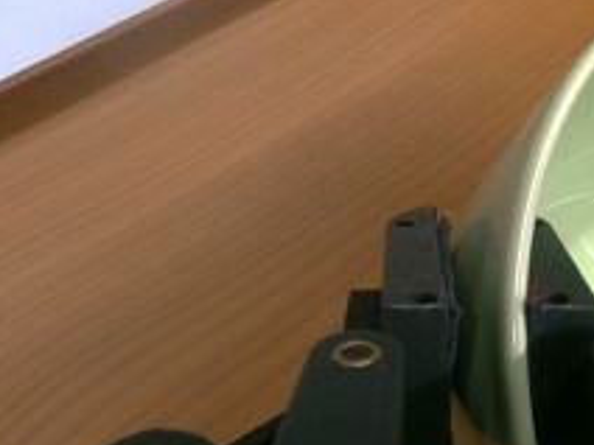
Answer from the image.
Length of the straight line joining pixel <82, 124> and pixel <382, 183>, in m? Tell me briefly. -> 0.078 meters or so.
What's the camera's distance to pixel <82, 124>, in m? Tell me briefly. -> 0.162 meters or so.
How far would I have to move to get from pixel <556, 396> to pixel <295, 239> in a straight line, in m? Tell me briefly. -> approx 0.097 meters
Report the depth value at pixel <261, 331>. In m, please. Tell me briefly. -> It's 0.154 meters away.
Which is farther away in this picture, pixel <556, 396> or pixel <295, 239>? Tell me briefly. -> That would be pixel <295, 239>.
